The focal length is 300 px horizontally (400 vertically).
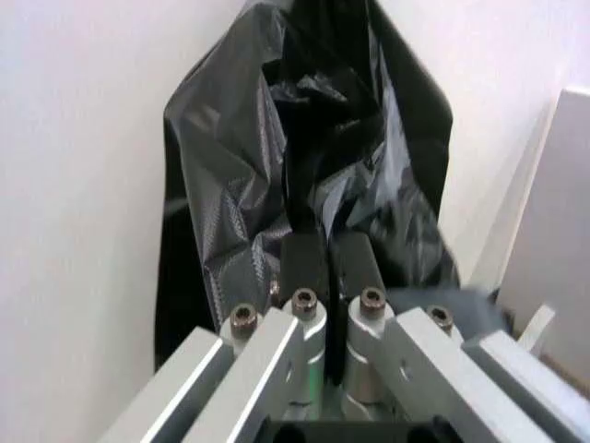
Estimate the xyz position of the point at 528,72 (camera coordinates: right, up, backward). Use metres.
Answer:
(0.375, 0.185, -0.468)

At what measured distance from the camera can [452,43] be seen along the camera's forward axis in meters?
0.37

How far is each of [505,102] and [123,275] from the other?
1.849ft

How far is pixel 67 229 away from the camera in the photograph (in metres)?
0.24

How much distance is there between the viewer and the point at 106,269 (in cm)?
26.6

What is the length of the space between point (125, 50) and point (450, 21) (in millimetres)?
359

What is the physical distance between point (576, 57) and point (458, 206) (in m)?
0.29

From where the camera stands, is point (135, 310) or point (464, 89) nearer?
point (135, 310)

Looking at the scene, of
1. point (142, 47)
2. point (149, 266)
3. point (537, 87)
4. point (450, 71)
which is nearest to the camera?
point (142, 47)

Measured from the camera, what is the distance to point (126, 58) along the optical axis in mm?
223

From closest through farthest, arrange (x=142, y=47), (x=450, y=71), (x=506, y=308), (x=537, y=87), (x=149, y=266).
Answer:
1. (x=142, y=47)
2. (x=149, y=266)
3. (x=450, y=71)
4. (x=537, y=87)
5. (x=506, y=308)

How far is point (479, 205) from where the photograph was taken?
1.753ft

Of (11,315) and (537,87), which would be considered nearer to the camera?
(11,315)

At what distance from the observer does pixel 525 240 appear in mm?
622

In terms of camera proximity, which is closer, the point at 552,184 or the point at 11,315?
the point at 11,315

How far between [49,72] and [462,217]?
0.57 meters

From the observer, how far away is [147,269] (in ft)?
0.94

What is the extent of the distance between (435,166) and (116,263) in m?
0.35

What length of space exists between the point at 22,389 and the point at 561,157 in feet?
2.66

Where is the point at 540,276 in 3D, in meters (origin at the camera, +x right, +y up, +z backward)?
(0.515, -0.077, -0.612)

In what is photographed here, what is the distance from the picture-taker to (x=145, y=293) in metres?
0.29

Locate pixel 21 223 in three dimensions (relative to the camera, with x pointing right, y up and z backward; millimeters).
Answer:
(-210, 2, -225)

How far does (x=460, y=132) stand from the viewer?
17.34 inches
